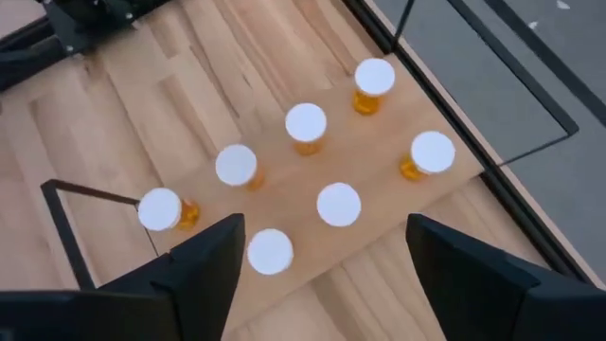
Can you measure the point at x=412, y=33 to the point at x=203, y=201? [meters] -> 1.391 m
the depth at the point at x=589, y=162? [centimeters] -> 125.0 cm
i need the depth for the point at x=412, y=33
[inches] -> 56.0 in
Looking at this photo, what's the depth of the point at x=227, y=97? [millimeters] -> 476 mm
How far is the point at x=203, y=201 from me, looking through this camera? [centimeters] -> 39.5 cm
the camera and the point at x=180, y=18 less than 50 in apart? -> Yes
